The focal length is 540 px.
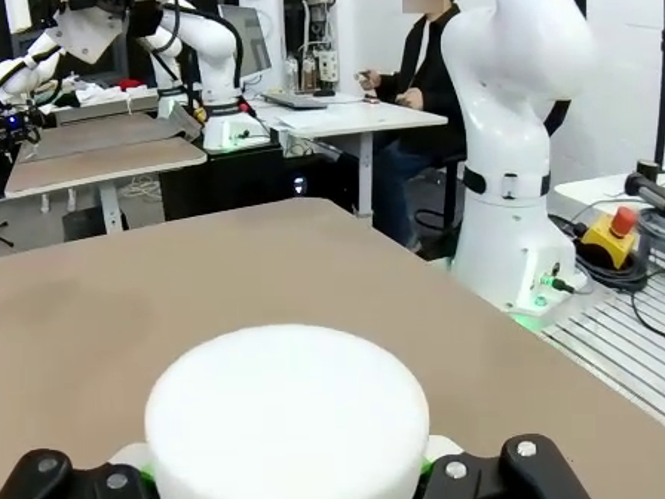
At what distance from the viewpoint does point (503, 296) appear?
2.283 feet

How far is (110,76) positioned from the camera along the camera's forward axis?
390.2 cm

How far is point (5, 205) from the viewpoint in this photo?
369.6 cm

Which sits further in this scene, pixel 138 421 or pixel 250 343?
pixel 138 421

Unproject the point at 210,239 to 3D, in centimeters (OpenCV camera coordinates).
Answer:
(-14.5, -1.2, 62.7)

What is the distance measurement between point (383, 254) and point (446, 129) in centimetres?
175.5

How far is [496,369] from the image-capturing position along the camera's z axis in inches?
14.91

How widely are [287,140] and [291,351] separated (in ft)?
5.414

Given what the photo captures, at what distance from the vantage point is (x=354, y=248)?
587mm

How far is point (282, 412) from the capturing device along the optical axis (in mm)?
98

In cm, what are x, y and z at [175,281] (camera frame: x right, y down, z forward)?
(-15.7, 3.2, 52.4)

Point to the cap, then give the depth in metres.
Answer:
(288, 449), 0.090 metres

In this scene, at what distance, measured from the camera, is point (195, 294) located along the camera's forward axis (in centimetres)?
49.6

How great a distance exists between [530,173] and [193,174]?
1392 mm

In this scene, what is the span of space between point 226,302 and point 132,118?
2102 millimetres

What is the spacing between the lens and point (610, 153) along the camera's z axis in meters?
2.413

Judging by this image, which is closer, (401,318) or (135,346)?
(135,346)

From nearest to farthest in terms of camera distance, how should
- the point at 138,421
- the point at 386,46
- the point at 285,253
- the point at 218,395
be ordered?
the point at 218,395
the point at 138,421
the point at 285,253
the point at 386,46
